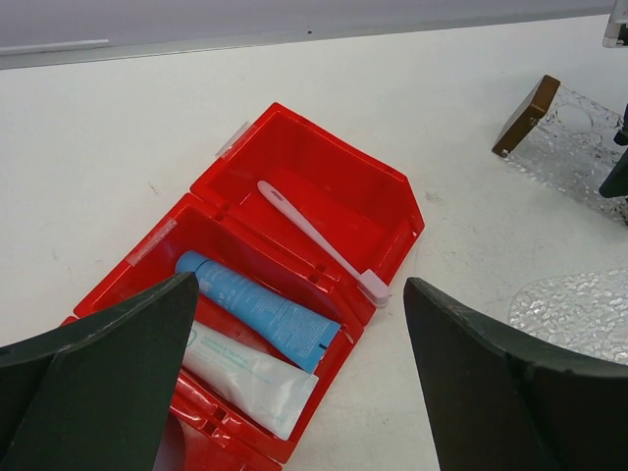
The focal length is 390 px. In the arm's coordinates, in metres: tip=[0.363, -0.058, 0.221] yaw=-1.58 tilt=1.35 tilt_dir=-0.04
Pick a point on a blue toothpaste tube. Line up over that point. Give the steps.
Blue toothpaste tube: at (299, 333)
Spot straight below the gripper: (283, 357)
Gap right in the image ~ 0.012 m
Gap up in the image ~ 0.018 m
Image right, in the arm's axes = (cos(yaw), sin(yaw)) = (cos(-1.58), sin(-1.58)) = (-0.009, -1.000)
Image up, in the arm's axes = (-sin(yaw), cos(yaw)) = (1.000, -0.009)
Move = gap right * image right + gap up * image up = 0.012 * (-0.009, -1.000) + 0.018 * (1.000, -0.009) = (0.018, -0.012) m
Goal = tip + move = (0.363, -0.058) + (0.018, -0.012) = (0.381, -0.070) m
Length of the move = sqrt(0.018**2 + (-0.012)**2) = 0.022 m
Already lined up (within 0.02 m)? 0.022 >= 0.02, so no
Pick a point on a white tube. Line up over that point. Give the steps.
White tube: at (269, 388)
Spot straight below the gripper: (283, 357)
Gap right in the image ~ -0.009 m
Gap up in the image ~ -0.023 m
Image right, in the arm's axes = (cos(yaw), sin(yaw)) = (cos(-1.58), sin(-1.58)) = (-0.009, -1.000)
Image up, in the arm's axes = (-sin(yaw), cos(yaw)) = (1.000, -0.009)
Move = gap right * image right + gap up * image up = -0.009 * (-0.009, -1.000) + (-0.023) * (1.000, -0.009) = (-0.023, 0.009) m
Goal = tip + move = (0.363, -0.058) + (-0.023, 0.009) = (0.340, -0.049) m
Length of the move = sqrt((-0.023)**2 + 0.009**2) = 0.025 m
Already lined up (within 0.02 m)? 0.025 >= 0.02, so no
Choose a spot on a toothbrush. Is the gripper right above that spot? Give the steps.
Toothbrush: at (376, 289)
Spot straight below the gripper: (283, 357)
Gap right in the image ~ 0.067 m
Gap up in the image ~ 0.046 m
Image right, in the arm's axes = (cos(yaw), sin(yaw)) = (cos(-1.58), sin(-1.58)) = (-0.009, -1.000)
Image up, in the arm's axes = (-sin(yaw), cos(yaw)) = (1.000, -0.009)
Move = gap right * image right + gap up * image up = 0.067 * (-0.009, -1.000) + 0.046 * (1.000, -0.009) = (0.045, -0.067) m
Goal = tip + move = (0.363, -0.058) + (0.045, -0.067) = (0.408, -0.125) m
Length of the move = sqrt(0.045**2 + (-0.067)**2) = 0.081 m
Lined up (within 0.02 m)? 0.081 >= 0.02, so no
